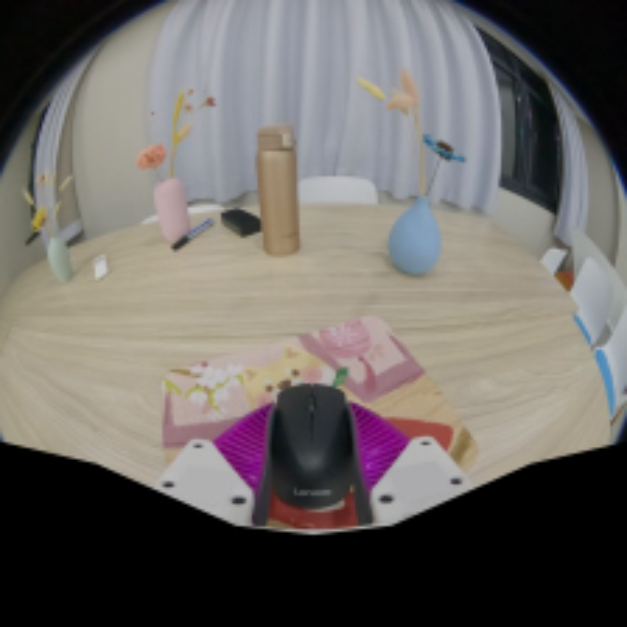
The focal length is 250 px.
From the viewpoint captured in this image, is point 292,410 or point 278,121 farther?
point 278,121

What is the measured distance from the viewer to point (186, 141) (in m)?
0.739

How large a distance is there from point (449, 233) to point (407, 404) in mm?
502

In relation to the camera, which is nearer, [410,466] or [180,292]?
[410,466]

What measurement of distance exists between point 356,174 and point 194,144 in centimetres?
73.4

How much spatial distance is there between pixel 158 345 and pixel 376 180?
1077 mm

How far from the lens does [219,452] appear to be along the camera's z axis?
3.47 inches

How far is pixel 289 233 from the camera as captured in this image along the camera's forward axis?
384 millimetres

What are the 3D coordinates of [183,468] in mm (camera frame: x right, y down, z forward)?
(-51, 61, 71)

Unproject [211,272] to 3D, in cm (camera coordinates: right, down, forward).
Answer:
(-16.7, -6.4, 37.1)

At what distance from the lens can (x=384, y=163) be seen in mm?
915

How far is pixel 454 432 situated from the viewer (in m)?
0.176

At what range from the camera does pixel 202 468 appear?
7.3 centimetres

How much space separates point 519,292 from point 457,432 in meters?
0.362

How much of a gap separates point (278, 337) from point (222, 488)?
0.210 meters

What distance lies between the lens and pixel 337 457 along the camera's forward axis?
0.108m

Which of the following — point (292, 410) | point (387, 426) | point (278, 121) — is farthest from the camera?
point (278, 121)

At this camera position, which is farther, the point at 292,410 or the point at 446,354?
the point at 446,354

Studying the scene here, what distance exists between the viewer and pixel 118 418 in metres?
0.174

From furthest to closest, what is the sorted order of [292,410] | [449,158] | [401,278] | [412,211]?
1. [401,278]
2. [412,211]
3. [449,158]
4. [292,410]

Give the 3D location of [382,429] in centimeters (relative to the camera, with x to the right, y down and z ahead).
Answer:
(3.5, 5.9, 11.1)

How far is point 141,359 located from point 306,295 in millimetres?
232

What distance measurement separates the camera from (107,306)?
1.005ft
